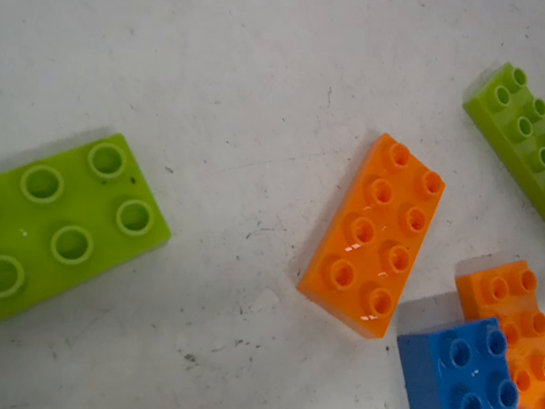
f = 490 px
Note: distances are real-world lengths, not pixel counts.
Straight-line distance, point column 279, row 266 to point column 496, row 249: 0.098 meters.
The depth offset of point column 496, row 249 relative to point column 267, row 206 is 0.033 meters.
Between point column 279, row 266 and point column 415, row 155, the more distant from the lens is point column 415, row 155.
